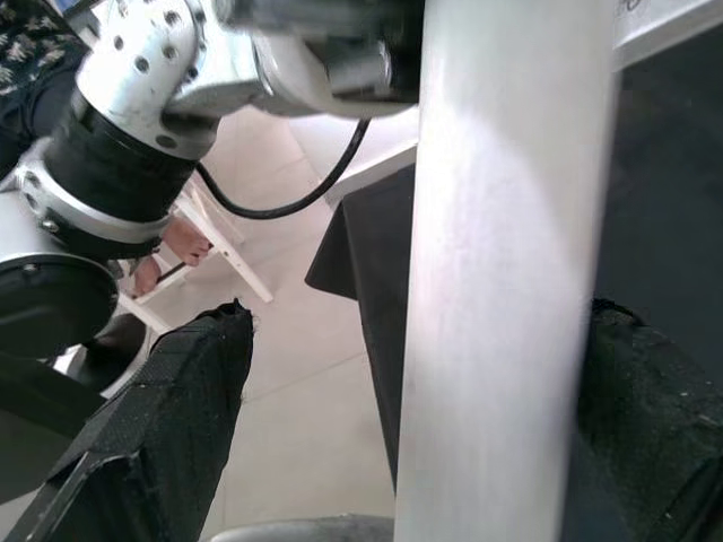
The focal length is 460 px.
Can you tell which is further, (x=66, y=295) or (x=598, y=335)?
(x=66, y=295)

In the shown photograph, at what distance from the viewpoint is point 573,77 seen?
0.224 ft

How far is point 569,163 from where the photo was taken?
0.071 metres

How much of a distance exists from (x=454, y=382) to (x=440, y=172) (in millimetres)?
35

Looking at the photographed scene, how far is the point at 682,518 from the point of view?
62 millimetres

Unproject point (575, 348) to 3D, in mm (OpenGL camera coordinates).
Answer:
(36, -14, -79)

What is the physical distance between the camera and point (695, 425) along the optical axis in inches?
2.38

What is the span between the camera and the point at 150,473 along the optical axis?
0.061 meters

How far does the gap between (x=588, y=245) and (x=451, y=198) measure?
2.5 centimetres

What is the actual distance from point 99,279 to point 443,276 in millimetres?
213

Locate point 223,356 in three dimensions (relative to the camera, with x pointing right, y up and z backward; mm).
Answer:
(-26, -16, -84)

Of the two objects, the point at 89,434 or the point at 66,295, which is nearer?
the point at 89,434

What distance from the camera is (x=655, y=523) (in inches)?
2.58

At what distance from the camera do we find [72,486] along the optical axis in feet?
0.182

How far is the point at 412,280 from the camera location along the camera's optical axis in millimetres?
86

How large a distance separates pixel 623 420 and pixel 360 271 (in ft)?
0.947

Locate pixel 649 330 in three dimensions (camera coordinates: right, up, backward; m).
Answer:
(0.049, -0.011, -0.080)

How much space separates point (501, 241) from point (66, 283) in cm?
21.7

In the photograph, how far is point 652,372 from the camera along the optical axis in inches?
2.76

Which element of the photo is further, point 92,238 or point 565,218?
point 92,238

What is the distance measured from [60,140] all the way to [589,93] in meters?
0.212
